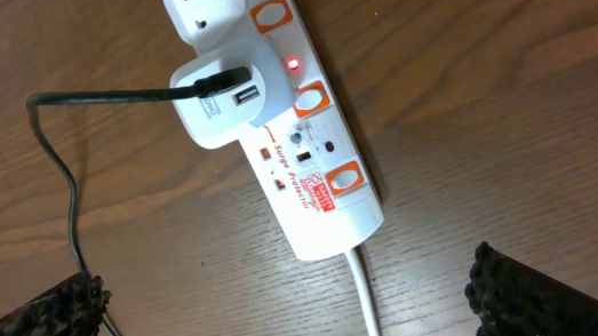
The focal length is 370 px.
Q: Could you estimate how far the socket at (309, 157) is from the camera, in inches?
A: Roughly 9.2 in.
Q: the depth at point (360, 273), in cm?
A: Roughly 27.2 cm.
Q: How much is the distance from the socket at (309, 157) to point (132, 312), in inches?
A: Roughly 9.5 in.
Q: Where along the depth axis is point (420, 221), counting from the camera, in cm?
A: Roughly 26.2 cm.
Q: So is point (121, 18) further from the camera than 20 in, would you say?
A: No.
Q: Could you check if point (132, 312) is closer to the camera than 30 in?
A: Yes.
